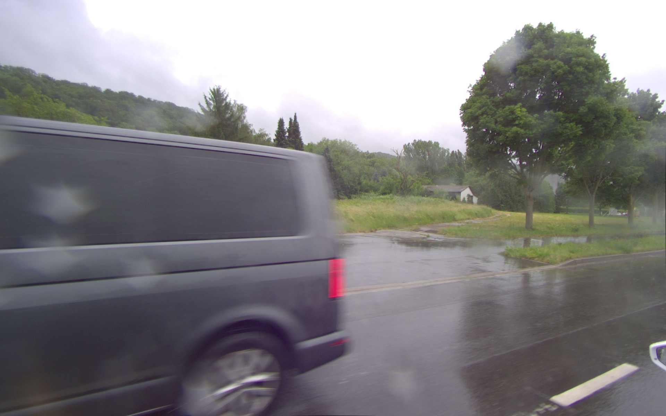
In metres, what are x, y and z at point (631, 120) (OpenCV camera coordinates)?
(25.45, -7.42, 29.41)

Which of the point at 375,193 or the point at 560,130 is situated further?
the point at 560,130

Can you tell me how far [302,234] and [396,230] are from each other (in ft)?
2.90

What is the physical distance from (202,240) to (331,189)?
114 centimetres

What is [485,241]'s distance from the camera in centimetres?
1624

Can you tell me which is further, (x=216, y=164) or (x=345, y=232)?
(x=216, y=164)

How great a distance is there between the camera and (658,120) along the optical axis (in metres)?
29.0

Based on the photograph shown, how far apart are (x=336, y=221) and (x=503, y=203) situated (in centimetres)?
8292

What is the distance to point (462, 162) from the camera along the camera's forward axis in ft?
78.4

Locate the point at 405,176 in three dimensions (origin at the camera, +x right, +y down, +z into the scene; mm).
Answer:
(15818, -7448, 77569)

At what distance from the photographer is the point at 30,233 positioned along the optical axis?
180 cm

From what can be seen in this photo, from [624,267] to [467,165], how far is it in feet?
40.1

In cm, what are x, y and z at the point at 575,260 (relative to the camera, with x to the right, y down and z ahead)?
(755, 151, 1073)

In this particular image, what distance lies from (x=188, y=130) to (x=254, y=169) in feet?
38.4

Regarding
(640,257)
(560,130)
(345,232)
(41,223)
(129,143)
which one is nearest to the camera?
(41,223)

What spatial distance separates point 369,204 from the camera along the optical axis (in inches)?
112

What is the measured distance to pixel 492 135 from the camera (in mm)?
19166

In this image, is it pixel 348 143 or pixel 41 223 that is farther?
pixel 348 143

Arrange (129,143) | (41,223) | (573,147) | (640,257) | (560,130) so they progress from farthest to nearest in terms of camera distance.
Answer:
(129,143) > (573,147) > (560,130) > (640,257) > (41,223)

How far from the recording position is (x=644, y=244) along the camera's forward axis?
14.3 m

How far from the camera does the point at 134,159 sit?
178 feet

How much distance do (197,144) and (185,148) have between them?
6.32 m

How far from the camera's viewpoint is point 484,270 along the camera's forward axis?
334 inches
